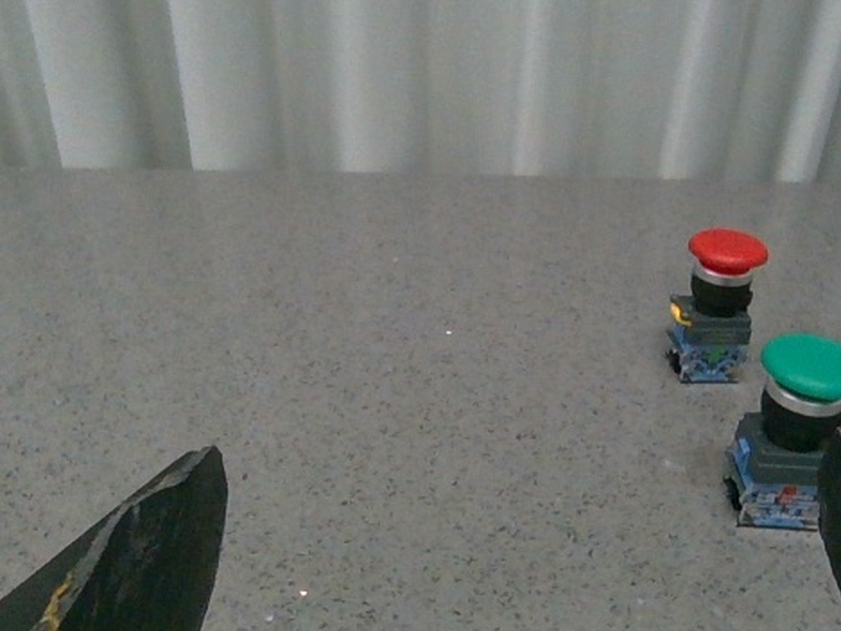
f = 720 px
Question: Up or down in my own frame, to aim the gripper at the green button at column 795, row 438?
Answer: down

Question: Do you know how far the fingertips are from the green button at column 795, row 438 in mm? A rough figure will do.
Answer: 211

